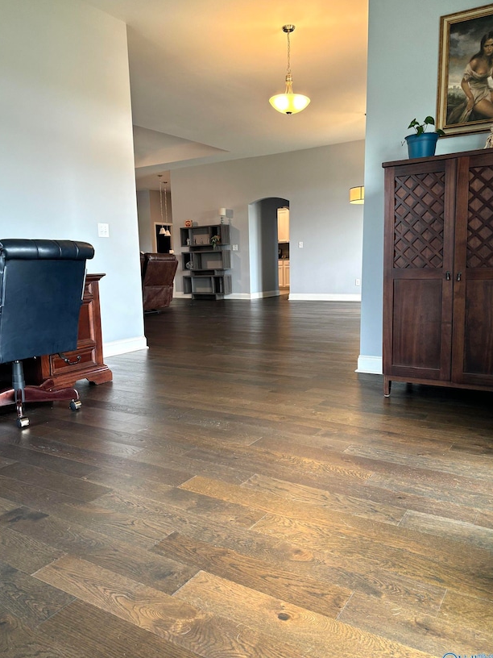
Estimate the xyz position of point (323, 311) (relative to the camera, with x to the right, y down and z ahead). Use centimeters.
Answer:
(122, -27, 744)

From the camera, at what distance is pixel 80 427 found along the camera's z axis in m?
2.44

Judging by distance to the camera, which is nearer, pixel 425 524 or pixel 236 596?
pixel 236 596

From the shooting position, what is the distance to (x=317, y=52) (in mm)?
4916

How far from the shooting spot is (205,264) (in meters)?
10.7

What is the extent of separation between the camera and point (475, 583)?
3.88 ft

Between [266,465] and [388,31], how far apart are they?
2956mm

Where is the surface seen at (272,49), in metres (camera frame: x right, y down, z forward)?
(0.27, -2.88, 4.83)

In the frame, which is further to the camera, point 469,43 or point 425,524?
point 469,43

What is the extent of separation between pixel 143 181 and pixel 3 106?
950 cm

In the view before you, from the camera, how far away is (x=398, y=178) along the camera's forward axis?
2720 millimetres

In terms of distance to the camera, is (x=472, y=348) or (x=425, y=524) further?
(x=472, y=348)

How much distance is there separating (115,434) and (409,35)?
308 centimetres

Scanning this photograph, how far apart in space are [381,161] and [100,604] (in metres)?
3.07

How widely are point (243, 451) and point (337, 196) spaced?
7.82m

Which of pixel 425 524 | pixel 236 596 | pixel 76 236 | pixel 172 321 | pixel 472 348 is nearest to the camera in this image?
pixel 236 596

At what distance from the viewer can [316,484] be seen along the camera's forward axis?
1724 mm

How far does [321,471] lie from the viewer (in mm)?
1827

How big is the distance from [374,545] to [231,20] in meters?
4.44

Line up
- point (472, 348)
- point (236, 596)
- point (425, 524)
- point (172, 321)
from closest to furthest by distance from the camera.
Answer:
point (236, 596), point (425, 524), point (472, 348), point (172, 321)

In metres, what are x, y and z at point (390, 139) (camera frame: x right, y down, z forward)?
(0.98, -1.29, 3.20)

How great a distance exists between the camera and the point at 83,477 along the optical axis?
183 cm

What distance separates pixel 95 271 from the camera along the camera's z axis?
4.03m
